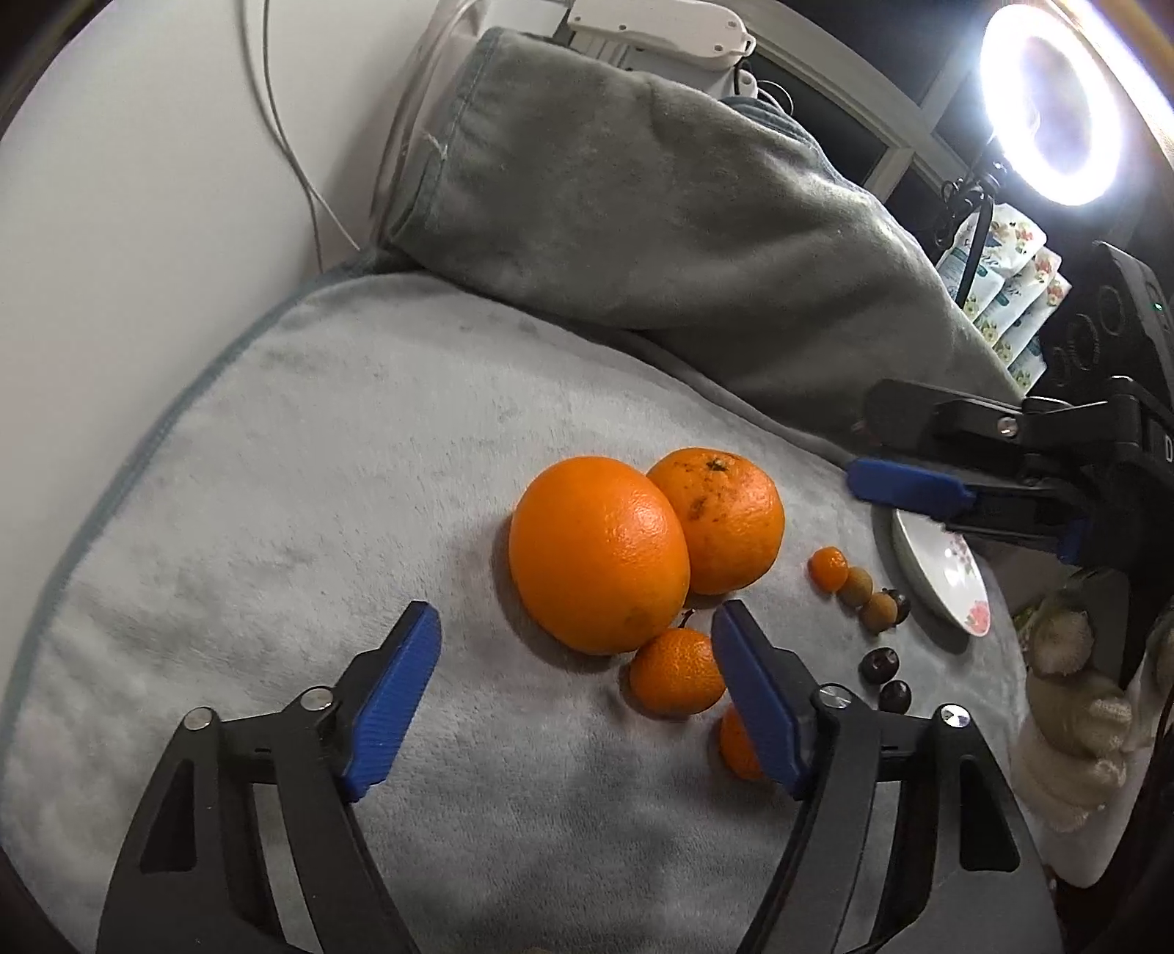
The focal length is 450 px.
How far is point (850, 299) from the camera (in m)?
0.269
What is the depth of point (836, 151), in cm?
70.8
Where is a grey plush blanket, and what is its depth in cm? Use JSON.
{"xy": [348, 472], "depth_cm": 16.8}
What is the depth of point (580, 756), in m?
0.133
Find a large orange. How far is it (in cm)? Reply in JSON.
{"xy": [596, 541], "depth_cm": 13.7}
